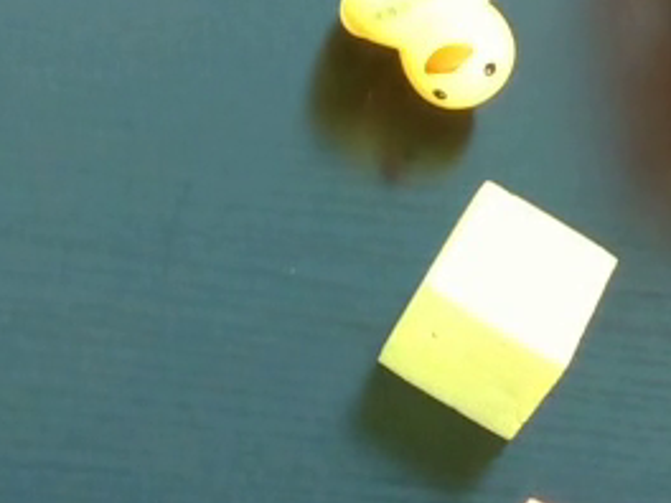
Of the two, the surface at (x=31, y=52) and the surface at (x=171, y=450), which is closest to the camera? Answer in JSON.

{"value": "surface at (x=171, y=450)"}

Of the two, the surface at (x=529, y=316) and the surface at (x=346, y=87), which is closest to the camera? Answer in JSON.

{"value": "surface at (x=529, y=316)"}

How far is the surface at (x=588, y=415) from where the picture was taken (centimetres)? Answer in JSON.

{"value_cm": 37.1}

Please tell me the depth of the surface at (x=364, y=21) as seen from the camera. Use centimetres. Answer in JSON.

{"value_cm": 39.9}

